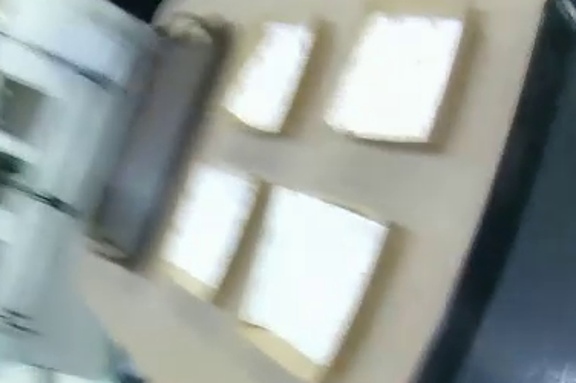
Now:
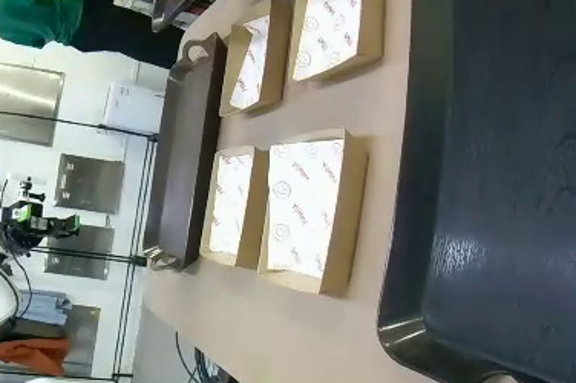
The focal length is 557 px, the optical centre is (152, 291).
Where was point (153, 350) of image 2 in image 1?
[53, 294]
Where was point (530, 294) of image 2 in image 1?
out of view
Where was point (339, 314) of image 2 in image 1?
out of view
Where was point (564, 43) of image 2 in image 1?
out of view
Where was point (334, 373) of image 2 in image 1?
out of view
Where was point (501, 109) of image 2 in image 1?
out of view
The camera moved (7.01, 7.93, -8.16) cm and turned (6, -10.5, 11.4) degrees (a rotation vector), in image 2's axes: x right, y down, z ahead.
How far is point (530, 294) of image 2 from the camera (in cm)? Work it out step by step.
Same point in image 1: out of view, so can't triangulate
Depth by eye ≈ 26.9 cm
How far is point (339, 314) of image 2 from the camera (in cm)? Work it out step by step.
Same point in image 1: out of view, so can't triangulate
Depth by eye ≈ 47.5 cm
